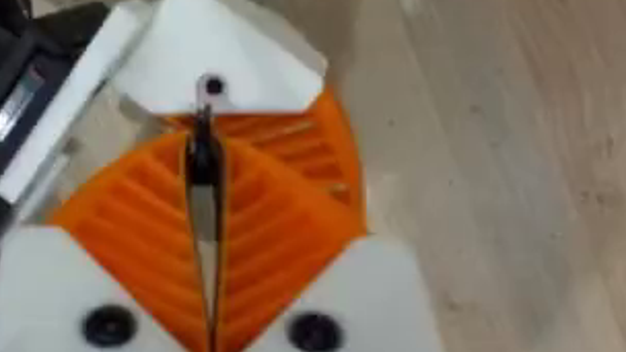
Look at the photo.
From where the picture was taken, the point at (272, 118) is about 22 centimeters away.
From where the picture was taken, the point at (297, 252) is about 17 centimeters away.
From where the picture was taken, the point at (276, 346) is about 14 centimeters away.
From where the picture was taken, the point at (388, 196) is about 41 centimeters away.
From where the picture was taken, the point at (44, 155) is about 21 centimeters away.
From where the picture was taken, the point at (472, 250) is about 41 centimeters away.
The camera is separated from the point at (5, 171) by 21 centimeters.
The estimated distance from the point at (44, 155) to the point at (388, 196) is 23 centimeters.
